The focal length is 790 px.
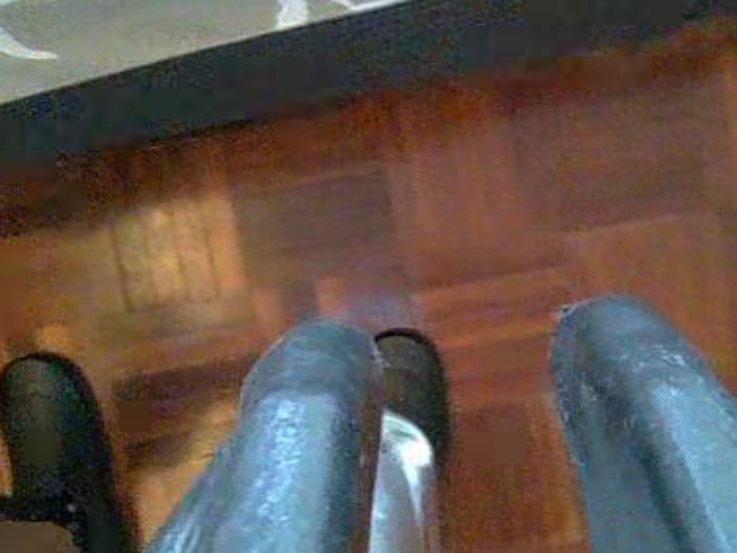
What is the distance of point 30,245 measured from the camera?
2.304 ft

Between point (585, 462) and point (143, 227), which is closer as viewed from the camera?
point (585, 462)

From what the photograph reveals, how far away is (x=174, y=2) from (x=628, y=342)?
33.7cm

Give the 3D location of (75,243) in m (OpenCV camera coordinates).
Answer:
(-0.246, -0.028, 0.701)

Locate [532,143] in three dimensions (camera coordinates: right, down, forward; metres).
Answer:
(0.144, -0.115, 0.671)

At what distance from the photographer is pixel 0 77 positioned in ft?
1.331

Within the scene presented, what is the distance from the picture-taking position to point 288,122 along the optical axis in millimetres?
686

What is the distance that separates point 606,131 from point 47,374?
1.709 ft

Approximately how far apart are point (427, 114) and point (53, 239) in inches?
13.19

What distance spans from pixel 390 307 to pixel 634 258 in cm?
22.0

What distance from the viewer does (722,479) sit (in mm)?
59

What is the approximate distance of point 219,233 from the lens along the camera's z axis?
27.28 inches

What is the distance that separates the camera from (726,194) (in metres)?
0.663

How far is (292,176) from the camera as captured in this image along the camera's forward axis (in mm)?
689

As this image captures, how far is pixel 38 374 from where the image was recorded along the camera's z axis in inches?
27.30

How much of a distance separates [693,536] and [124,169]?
0.689 meters

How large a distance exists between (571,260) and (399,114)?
0.196 meters

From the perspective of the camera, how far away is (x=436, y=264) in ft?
2.236

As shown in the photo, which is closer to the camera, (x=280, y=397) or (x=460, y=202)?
(x=280, y=397)

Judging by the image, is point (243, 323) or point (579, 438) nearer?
point (579, 438)

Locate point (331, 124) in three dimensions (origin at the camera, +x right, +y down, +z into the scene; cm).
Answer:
(-3.0, -13.0, 68.5)
